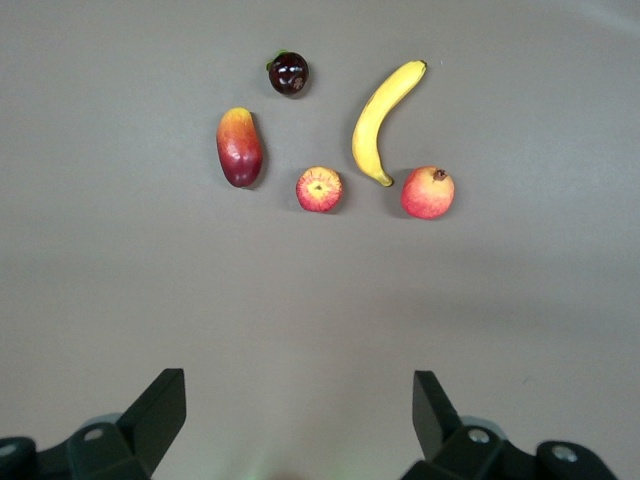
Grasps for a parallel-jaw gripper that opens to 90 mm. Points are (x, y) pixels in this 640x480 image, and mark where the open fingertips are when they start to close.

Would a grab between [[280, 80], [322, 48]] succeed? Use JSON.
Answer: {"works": false, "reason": "finger_hits_object"}

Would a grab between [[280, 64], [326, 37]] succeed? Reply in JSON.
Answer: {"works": false, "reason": "finger_hits_object"}

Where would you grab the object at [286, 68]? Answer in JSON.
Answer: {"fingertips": [[268, 90], [312, 61]]}

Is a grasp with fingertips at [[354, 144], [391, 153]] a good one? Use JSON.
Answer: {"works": false, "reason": "finger_hits_object"}

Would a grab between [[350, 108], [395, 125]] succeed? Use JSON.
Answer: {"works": true}

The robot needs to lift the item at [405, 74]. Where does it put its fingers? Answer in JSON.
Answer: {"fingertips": [[353, 114], [390, 123]]}

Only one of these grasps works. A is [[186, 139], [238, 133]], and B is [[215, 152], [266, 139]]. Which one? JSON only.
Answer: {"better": "B", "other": "finger_hits_object"}

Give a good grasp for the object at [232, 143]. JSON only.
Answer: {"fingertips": [[215, 155], [266, 141]]}

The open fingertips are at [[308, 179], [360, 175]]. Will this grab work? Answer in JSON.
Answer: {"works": false, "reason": "finger_hits_object"}

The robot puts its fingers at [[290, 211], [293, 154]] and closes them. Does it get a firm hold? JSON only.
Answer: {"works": false, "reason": "slips"}

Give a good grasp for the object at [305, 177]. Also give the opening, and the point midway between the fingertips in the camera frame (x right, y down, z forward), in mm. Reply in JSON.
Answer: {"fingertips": [[318, 160], [322, 217]], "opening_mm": 87, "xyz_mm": [-4, -85, 601]}

